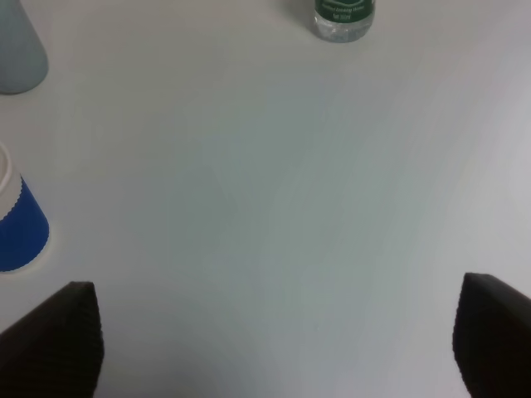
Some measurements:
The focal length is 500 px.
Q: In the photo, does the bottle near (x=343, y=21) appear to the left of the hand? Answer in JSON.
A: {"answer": false}
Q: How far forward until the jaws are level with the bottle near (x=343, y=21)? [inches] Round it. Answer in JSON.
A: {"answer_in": 17}
